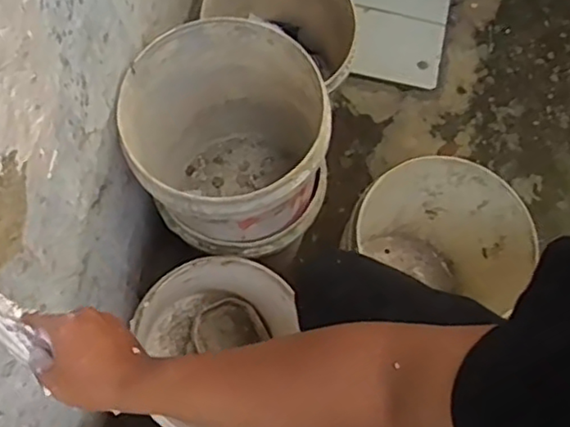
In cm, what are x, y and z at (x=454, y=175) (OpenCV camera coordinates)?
(31.3, -7.0, 119.2)

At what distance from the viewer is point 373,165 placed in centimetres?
164.7

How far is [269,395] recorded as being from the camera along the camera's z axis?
466 millimetres

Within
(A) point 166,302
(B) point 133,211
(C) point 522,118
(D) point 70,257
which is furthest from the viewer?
(C) point 522,118

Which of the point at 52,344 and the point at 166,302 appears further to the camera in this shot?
the point at 166,302

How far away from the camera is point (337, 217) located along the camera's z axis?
162.4 cm

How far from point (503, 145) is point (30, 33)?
4.369 feet

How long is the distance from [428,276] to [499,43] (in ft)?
2.493

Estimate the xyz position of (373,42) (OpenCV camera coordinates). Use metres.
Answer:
(0.239, -0.461, 1.753)

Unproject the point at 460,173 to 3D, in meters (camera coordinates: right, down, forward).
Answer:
(0.320, -0.073, 1.173)

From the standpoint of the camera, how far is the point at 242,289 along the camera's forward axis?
4.529ft

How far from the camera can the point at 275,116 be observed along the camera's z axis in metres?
1.334

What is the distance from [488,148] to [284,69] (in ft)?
2.663

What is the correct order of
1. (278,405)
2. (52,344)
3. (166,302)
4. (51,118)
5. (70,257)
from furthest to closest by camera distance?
(166,302), (70,257), (51,118), (52,344), (278,405)

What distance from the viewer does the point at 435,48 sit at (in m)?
1.795

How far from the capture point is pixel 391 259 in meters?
1.494

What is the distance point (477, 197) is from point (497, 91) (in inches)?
27.00

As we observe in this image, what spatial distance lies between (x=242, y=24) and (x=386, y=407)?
30.11 inches

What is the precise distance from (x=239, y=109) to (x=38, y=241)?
59.0cm

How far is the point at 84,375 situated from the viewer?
525 millimetres

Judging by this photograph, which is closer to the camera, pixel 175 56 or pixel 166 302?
pixel 175 56

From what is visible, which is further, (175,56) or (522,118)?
(522,118)

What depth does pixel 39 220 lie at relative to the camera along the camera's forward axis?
0.785m
